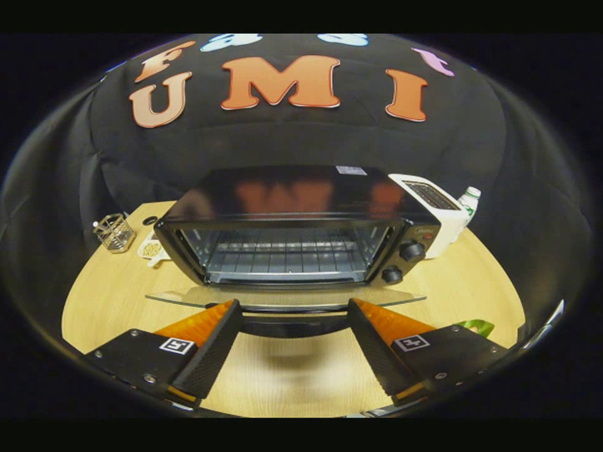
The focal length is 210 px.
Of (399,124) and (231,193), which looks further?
(399,124)

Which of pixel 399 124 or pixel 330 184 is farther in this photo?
pixel 399 124

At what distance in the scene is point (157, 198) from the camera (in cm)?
74.7

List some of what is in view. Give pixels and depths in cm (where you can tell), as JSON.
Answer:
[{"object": "bottle", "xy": [470, 201]}, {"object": "white toaster", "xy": [436, 210], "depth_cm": 32.0}, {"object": "small wire basket", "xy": [114, 233]}, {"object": "black toaster oven", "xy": [295, 214], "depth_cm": 23.0}, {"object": "round wooden table", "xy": [100, 301]}]

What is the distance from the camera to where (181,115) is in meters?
0.503

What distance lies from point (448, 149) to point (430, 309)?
0.663 metres

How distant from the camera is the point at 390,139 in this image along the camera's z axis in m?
0.579

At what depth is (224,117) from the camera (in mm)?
527

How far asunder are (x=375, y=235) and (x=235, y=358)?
0.970ft

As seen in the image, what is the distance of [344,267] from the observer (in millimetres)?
367

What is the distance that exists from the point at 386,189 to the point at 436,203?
0.150 meters

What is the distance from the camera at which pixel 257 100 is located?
492 millimetres

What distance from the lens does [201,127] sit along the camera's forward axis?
545 mm

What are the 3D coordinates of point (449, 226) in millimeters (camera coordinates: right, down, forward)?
(286, -3, 322)

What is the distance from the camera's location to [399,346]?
0.070 metres

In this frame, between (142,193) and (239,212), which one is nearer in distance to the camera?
(239,212)

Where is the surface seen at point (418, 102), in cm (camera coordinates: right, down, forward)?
(38.8, -47.5, 47.1)

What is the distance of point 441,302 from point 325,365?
27.3cm
